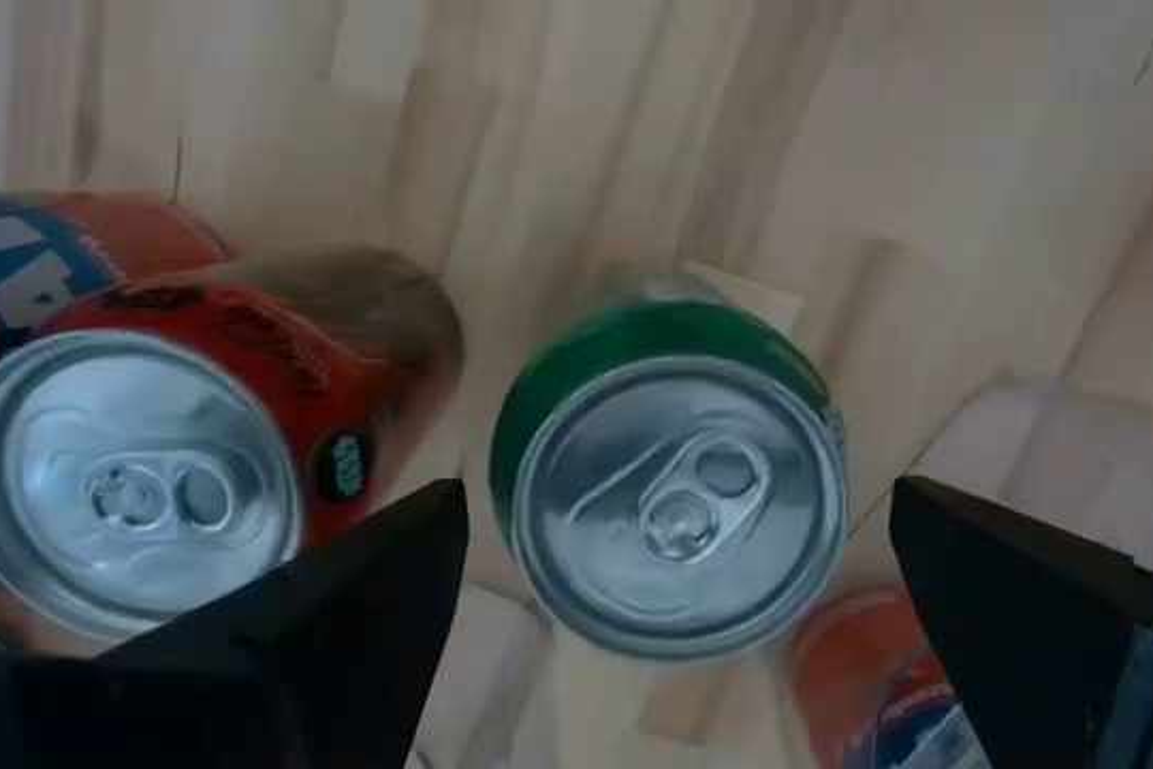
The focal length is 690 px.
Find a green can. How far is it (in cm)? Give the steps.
Position in the image: (667, 490)
Edge pixels: (656, 299), (678, 662)
Span in the image = sqrt((678 - 656)^2 + (662 - 299)^2) = 364 px
Physical span ≈ 6.1 cm
Depth = focal length * physical span / span in the image = 690 * 6.1 / 364 = 11.6 cm
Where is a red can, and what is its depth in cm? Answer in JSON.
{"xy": [156, 471], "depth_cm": 10.8}
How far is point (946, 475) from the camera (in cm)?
24.4
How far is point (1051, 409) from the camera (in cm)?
23.8
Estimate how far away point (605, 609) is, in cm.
11.4
